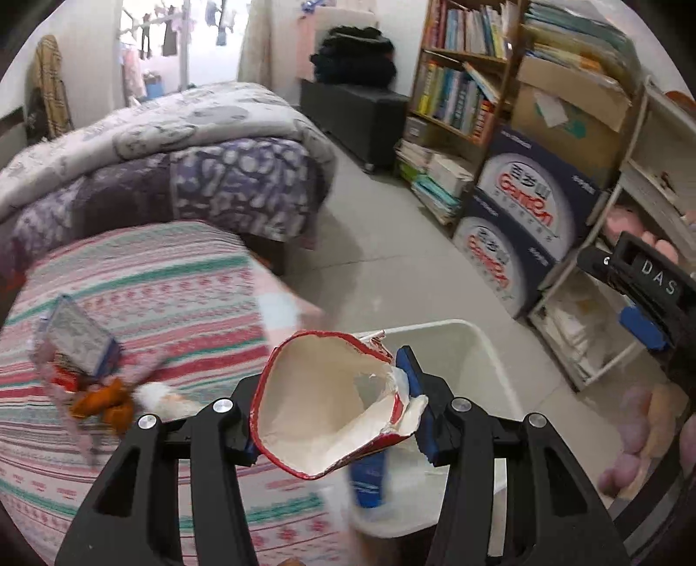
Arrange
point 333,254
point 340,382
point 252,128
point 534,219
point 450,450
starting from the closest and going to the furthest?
point 450,450 < point 340,382 < point 252,128 < point 534,219 < point 333,254

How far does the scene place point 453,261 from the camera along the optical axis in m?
0.85

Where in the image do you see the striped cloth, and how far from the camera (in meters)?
(174, 296), 0.301 meters

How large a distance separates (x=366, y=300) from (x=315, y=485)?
53.3 centimetres

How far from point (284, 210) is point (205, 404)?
0.36 metres

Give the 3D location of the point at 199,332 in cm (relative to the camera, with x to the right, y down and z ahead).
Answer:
(-16.6, 5.1, 27.5)

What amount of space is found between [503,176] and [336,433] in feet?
2.71

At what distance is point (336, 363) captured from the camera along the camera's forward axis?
0.09 meters

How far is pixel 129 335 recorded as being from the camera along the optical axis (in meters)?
0.25

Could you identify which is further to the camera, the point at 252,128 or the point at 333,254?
the point at 333,254

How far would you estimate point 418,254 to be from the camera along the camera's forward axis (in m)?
0.85

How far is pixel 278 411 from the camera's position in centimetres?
7.7

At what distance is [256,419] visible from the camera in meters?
0.07

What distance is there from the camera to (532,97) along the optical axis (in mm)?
449

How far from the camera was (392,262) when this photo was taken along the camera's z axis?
2.645ft

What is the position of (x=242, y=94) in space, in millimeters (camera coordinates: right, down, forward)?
(-381, -733, 764)

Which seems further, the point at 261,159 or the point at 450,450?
the point at 261,159

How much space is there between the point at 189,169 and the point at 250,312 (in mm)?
332
